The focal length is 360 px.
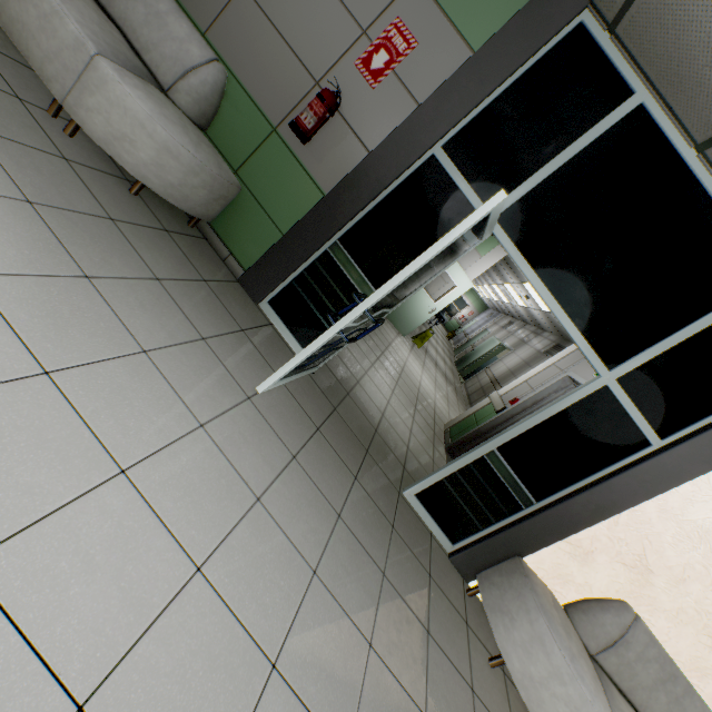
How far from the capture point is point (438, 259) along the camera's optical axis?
97.0 inches

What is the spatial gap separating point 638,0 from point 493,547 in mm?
4036

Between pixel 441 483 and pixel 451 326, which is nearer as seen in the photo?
pixel 441 483

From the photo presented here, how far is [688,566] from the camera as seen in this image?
2.92m

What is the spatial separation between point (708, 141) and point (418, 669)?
380cm

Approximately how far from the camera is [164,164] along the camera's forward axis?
264cm

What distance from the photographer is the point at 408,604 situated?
2432mm

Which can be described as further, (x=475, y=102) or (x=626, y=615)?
(x=626, y=615)

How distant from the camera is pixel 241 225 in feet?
10.8

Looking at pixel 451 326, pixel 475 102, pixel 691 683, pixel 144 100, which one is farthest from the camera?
pixel 451 326

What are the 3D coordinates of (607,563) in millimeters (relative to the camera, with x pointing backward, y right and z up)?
(-3062, 2168, -1785)

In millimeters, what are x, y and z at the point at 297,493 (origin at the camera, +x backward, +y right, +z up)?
(-2207, -362, -852)

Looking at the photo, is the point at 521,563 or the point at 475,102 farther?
the point at 521,563

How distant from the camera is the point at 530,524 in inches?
123

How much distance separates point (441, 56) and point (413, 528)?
3826mm

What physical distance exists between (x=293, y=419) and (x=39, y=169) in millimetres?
2188

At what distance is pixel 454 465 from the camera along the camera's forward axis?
325cm

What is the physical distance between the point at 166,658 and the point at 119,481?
63 cm

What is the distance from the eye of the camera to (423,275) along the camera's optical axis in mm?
2631

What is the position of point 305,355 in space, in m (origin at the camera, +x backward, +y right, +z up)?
(-2.37, -0.34, 0.00)

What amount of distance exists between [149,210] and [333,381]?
2.18 m

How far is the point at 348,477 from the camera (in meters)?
2.80

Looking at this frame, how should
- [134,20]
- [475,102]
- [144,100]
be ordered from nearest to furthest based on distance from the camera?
[144,100]
[475,102]
[134,20]
